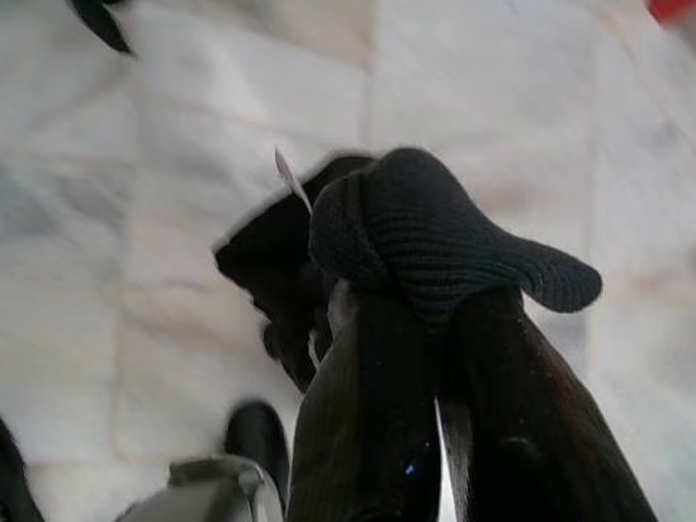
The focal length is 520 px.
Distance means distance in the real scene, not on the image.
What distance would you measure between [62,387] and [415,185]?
2.068 feet

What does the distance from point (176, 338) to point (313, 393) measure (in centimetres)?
58.7

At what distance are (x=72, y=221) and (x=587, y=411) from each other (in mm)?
663

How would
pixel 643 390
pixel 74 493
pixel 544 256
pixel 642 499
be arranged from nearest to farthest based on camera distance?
1. pixel 642 499
2. pixel 544 256
3. pixel 74 493
4. pixel 643 390

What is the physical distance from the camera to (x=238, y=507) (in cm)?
24.6

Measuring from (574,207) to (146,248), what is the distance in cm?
58.8

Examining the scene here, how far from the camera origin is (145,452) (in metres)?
0.60

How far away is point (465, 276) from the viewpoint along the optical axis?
0.07 metres

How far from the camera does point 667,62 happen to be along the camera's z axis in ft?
2.69

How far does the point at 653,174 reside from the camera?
78.6 centimetres

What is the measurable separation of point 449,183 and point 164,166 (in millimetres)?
610

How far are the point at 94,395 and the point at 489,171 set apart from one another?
0.58 meters

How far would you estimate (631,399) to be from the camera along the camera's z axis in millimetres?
724

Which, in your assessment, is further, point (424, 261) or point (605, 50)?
point (605, 50)

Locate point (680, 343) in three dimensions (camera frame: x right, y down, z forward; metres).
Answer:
(0.482, 0.121, 0.756)

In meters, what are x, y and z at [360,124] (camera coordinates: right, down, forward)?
(0.017, -0.182, 0.687)

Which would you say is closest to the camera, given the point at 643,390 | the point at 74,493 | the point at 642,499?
the point at 642,499

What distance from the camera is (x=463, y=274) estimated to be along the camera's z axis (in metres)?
0.07

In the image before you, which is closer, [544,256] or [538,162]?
[544,256]

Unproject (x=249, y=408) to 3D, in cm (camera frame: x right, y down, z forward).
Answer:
(-11.9, 17.8, 61.7)

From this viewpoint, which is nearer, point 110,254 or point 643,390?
point 110,254

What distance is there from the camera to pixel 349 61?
0.70 m

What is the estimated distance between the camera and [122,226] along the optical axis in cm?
62.1
